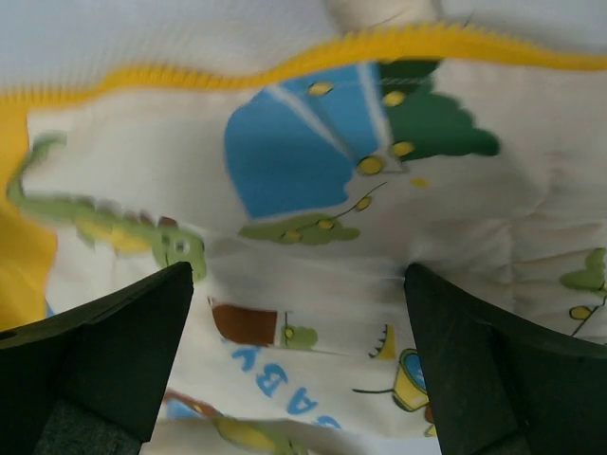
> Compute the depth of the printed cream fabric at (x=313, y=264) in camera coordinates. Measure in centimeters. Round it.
14 cm
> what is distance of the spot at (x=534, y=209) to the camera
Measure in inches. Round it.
5 in
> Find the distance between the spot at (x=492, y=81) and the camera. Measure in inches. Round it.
4 in
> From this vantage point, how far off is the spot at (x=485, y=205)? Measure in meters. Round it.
0.12 m
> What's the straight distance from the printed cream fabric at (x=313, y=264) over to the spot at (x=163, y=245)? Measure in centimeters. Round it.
6 cm
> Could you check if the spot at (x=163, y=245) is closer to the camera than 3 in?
no
